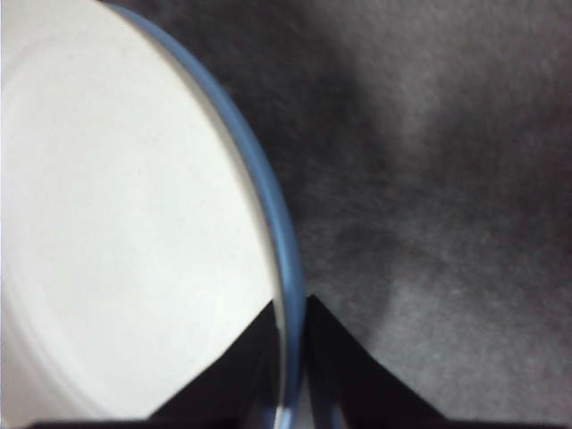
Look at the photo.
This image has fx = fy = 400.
| closer one (pixel x=145, y=208, pixel x=266, y=245) | pixel x=266, y=245 |
| pixel x=310, y=222 compared to pixel x=310, y=363, nearer | pixel x=310, y=363 |
| depth to pixel x=49, y=33 | 5.4 in |
| d(pixel x=310, y=363, pixel x=266, y=245) | 1.3 in |
| dist pixel x=145, y=208 to pixel x=49, y=33 | 2.6 in |
| pixel x=548, y=186 depth from viewpoint | 4.3 in |
